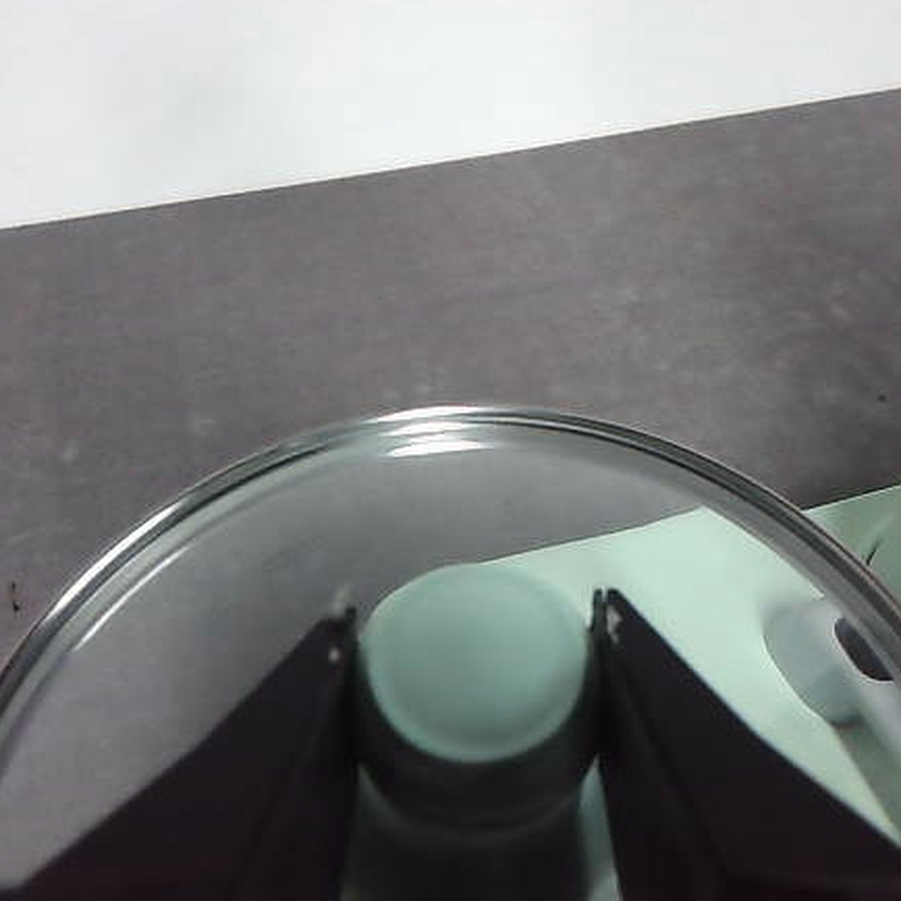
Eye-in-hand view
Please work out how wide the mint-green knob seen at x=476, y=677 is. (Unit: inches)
1.0 in

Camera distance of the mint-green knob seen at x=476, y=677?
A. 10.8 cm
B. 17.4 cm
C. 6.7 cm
A

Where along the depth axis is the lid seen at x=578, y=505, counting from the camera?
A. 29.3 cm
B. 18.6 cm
B

